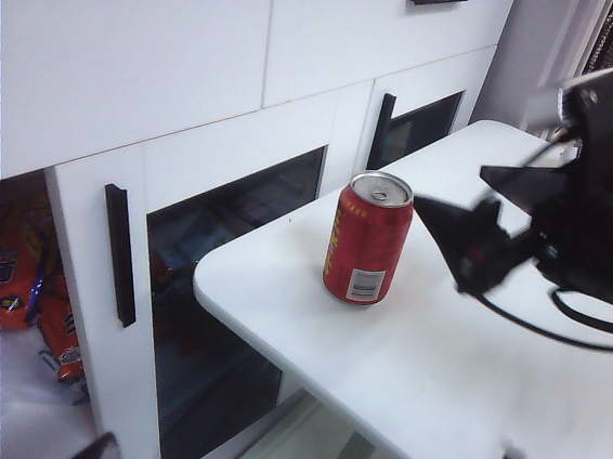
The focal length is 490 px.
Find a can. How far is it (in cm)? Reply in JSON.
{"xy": [367, 238], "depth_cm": 40.1}
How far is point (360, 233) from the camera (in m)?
0.399
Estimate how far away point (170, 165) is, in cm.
42.2
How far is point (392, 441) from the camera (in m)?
0.357
